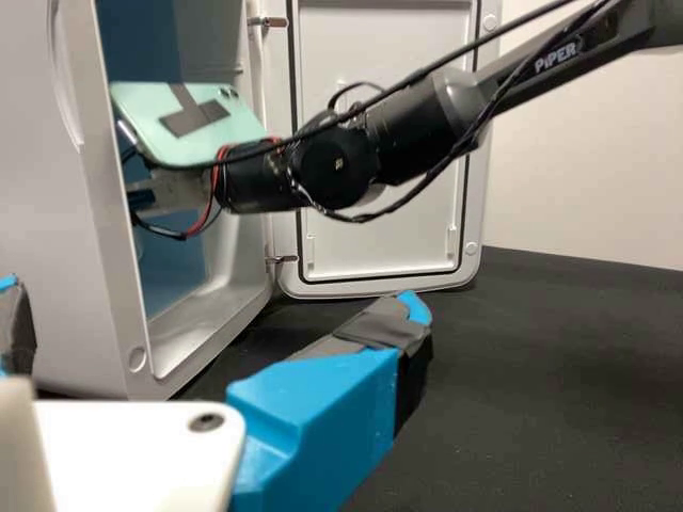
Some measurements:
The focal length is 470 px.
How far is pixel <651, 464> away from pixel <61, 68> (centimeters)?
45.3 cm
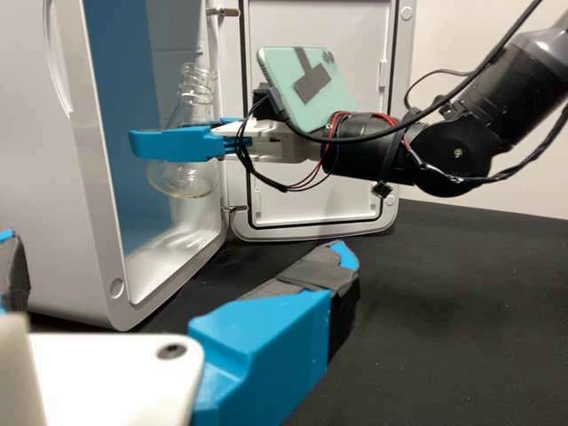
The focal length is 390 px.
How far is pixel <502, 253> away from pixel <238, 265> (centimeters)?
36.9 cm
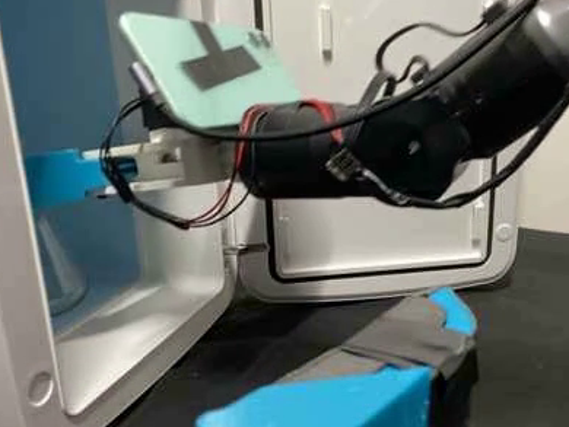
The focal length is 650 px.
How far is pixel <401, 252> away from pixel <563, 204> (centimeters)?
27.0 cm
